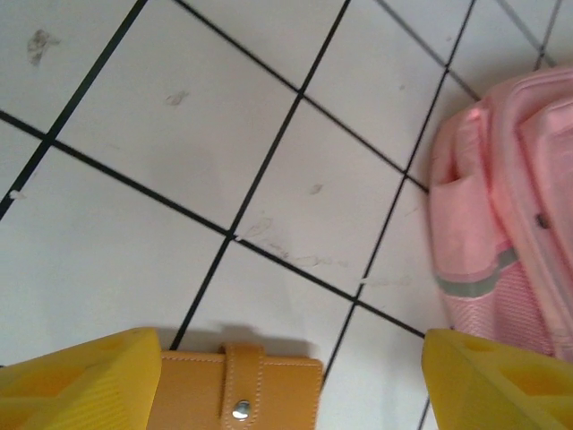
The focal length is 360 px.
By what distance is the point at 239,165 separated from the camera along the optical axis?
20.6 centimetres

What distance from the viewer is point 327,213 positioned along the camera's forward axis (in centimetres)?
23.1

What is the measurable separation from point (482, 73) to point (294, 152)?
20.2cm

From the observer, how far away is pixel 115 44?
0.583 ft

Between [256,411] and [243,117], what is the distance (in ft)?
0.539

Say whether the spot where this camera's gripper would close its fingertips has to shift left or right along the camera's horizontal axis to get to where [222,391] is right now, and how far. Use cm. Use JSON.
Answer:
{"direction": "left", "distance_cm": 3.4}

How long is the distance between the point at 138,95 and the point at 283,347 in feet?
0.540

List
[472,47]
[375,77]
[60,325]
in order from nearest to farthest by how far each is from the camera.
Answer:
[60,325], [375,77], [472,47]

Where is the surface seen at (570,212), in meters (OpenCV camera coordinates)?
(0.194, -0.003, 0.237)

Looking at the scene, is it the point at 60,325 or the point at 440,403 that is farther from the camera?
the point at 60,325

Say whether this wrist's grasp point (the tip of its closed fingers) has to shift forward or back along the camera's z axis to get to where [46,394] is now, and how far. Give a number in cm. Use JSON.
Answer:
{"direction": "back", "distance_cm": 3.0}

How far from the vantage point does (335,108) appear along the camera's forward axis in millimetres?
235

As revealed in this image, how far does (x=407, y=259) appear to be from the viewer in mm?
262

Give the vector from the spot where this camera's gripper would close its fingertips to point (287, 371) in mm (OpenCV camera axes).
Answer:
(0, 53, 107)

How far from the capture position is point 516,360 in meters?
0.073

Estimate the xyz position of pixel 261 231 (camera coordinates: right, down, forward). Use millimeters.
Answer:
(-14, 9, 211)

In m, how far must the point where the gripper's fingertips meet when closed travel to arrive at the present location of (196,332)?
0.115

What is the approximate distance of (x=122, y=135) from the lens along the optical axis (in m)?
0.179

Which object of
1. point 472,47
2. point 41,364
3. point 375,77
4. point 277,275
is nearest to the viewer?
point 41,364

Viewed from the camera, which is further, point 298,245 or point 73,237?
point 298,245

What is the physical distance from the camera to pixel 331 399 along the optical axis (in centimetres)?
23.1

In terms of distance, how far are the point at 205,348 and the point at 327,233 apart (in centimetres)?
10.1

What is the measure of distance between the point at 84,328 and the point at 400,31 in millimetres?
281

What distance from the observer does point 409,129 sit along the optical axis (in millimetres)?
264

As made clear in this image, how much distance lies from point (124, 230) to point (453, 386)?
0.158 m

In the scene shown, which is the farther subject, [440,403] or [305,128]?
[305,128]

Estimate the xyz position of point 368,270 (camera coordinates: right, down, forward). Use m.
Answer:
(0.058, 0.037, 0.246)
